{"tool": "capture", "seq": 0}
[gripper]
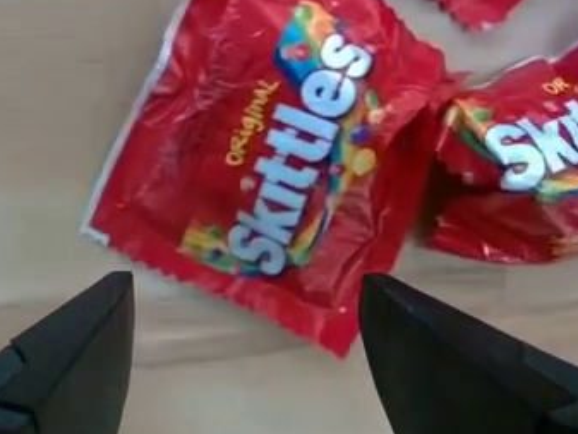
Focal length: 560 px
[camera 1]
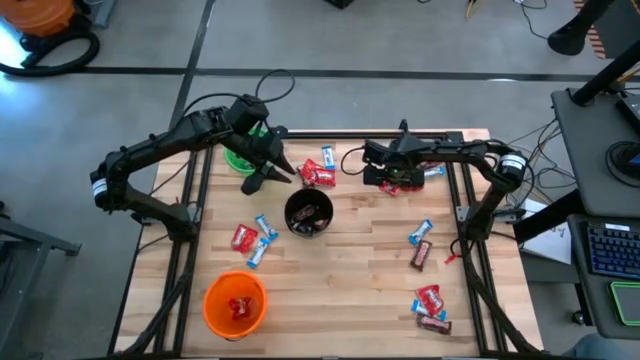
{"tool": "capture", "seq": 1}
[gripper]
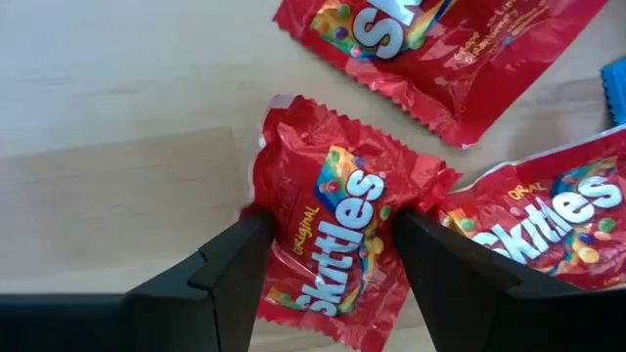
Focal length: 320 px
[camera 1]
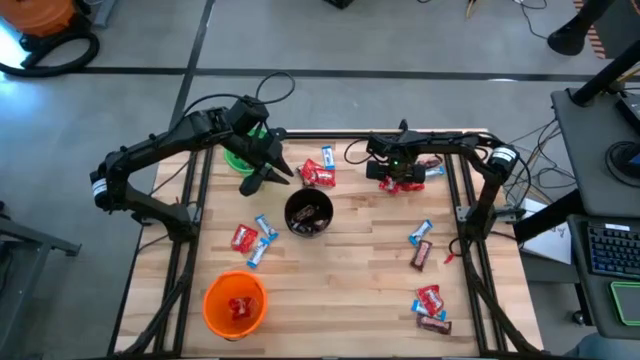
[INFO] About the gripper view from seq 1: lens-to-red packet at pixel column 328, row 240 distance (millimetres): 98
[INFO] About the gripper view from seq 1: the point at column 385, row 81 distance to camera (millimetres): 95
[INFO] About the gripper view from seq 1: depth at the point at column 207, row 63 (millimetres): 93
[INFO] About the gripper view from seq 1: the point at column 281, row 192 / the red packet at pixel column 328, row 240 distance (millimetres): 21
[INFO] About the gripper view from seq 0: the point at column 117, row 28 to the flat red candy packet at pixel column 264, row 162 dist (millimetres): 46
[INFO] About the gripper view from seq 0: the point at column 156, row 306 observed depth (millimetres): 143
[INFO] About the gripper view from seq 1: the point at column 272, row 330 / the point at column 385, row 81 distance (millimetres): 101
